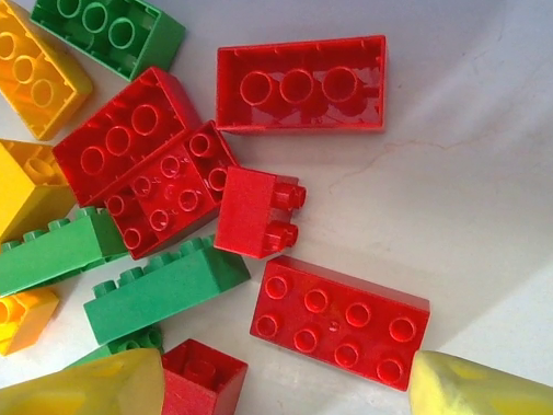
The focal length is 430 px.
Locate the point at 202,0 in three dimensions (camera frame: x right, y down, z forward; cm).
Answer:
(-3.3, -9.3, 19.4)

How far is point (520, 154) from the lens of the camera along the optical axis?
156 millimetres

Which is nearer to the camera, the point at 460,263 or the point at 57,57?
the point at 460,263

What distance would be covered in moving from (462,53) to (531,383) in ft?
0.418

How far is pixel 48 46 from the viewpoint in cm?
19.8

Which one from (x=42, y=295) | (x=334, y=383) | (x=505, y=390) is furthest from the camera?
(x=42, y=295)

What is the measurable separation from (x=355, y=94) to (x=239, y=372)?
0.406ft

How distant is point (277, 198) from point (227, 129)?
3.4 centimetres

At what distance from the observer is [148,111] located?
182 mm

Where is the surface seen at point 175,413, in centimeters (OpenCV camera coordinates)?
(-4.0, 8.2, 16.9)

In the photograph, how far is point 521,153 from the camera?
6.15 inches

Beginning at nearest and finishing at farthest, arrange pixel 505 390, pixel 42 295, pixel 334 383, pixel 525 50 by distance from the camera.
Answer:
pixel 505 390 → pixel 525 50 → pixel 334 383 → pixel 42 295

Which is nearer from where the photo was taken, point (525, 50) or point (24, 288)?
point (525, 50)

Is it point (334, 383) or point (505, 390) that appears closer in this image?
point (505, 390)

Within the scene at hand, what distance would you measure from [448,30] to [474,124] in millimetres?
37

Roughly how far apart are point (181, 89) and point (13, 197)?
3.51 inches

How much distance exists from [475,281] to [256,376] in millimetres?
102

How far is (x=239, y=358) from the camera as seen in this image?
7.66 inches

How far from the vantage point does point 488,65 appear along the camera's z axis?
0.159 metres

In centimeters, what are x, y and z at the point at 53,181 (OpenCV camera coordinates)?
(-10.4, -1.2, 20.2)

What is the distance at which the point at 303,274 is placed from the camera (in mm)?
163

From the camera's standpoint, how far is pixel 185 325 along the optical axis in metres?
0.202

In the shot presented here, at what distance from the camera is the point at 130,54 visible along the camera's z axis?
0.187 m
